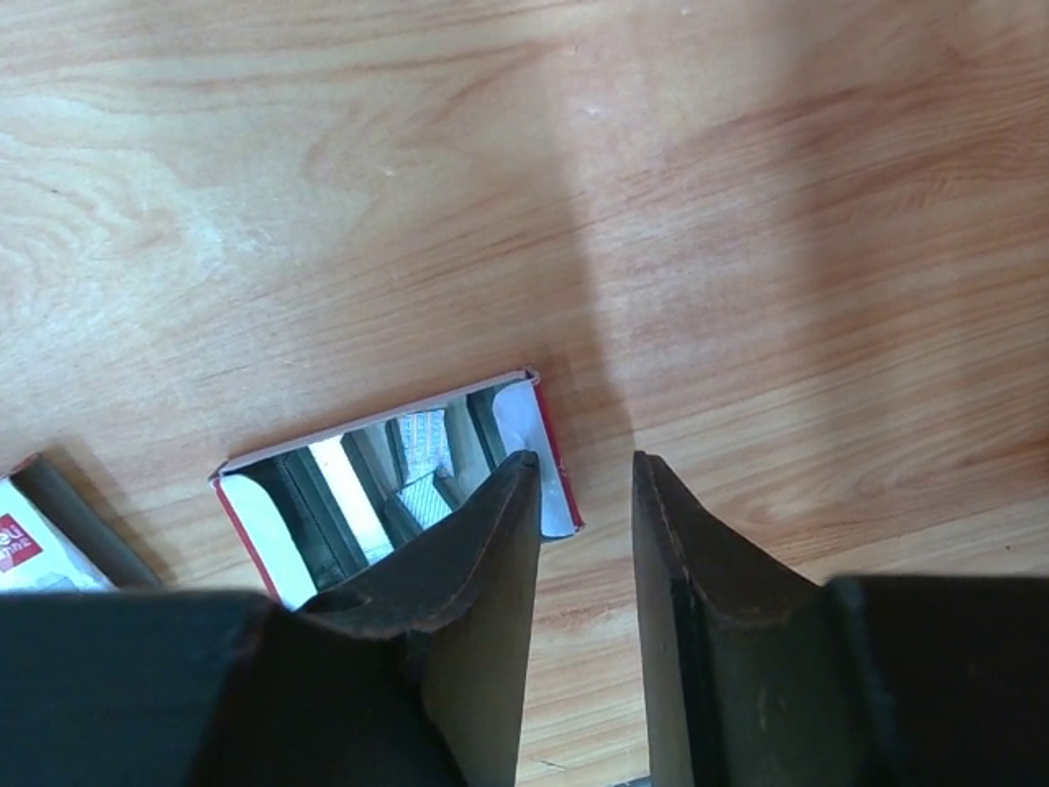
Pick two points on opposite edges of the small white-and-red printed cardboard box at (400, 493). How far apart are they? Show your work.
Real size ≈ 7.1 cm
Edge pixels: (242, 539), (557, 449)
Size in the image = √((557 − 242)² + (539 − 449)²) = 328 px
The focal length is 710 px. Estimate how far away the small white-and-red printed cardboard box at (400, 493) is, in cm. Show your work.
Distance from the camera = focal length × real size / size in the image = 710 × 7.1 / 328 = 15.4 cm
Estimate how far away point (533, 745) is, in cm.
18.8
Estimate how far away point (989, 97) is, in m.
0.15
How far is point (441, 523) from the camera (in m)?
0.10
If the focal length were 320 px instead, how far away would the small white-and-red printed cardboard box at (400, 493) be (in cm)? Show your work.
Distance from the camera = focal length × real size / size in the image = 320 × 7.1 / 328 = 6.9 cm
